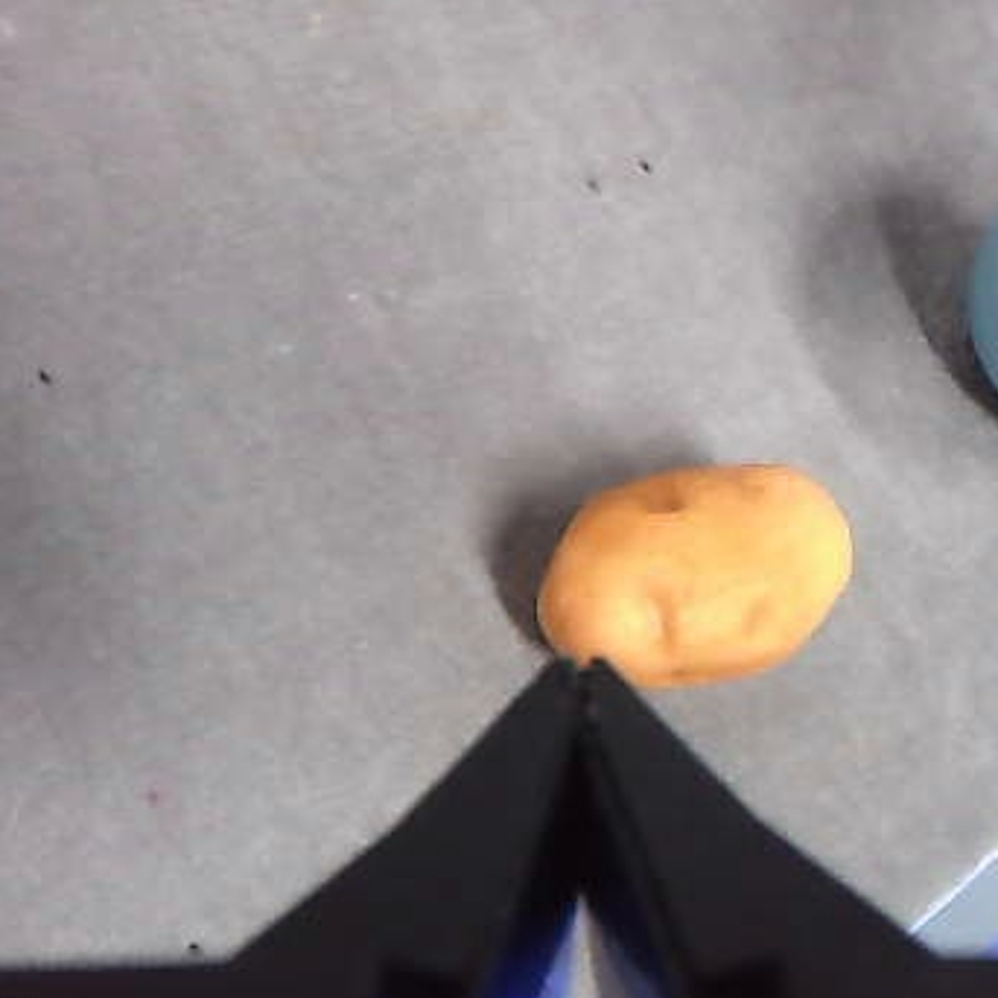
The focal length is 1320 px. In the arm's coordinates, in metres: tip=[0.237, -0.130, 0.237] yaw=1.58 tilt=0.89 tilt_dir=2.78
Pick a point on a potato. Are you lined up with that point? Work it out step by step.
Potato: pixel (687, 573)
Where the gripper would land, going straight down: (185, 954)
Offset right in the picture ~ 0.109 m
Offset up in the picture ~ 0.092 m
Picture right, in the arm's axes = (cos(yaw), sin(yaw)) = (cos(1.58), sin(1.58)) = (-0.009, 1.000)
Picture up, in the arm's axes = (-sin(yaw), cos(yaw)) = (-1.000, -0.009)
Move = offset right * picture right + offset up * picture up = 0.109 * (-0.009, 1.000) + 0.092 * (-1.000, -0.009) = (-0.093, 0.108) m
Goal = tip + move = (0.237, -0.130) + (-0.093, 0.108) = (0.144, -0.022) m
Length of the move = sqrt((-0.093)**2 + 0.108**2) = 0.143 m
Lined up (within 0.02 m)? 0.143 >= 0.02, so no
